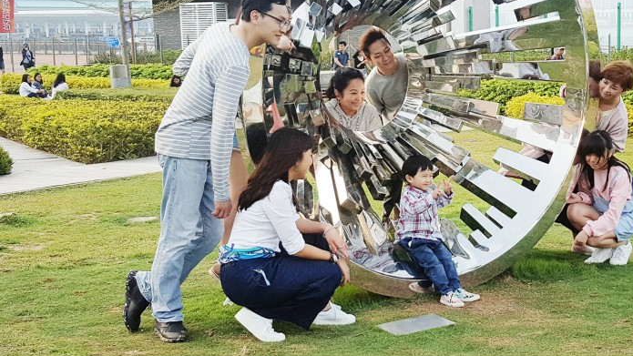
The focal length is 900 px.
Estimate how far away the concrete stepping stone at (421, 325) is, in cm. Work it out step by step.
Edge pixels: (378, 327), (454, 324)
True size ≈ 39.5 cm
Apparent size = √((454 − 378)² + (327 − 324)²) = 76 px
Depth = focal length × true size ÷ apparent size = 900 × 39.5 ÷ 76 = 467.8 cm
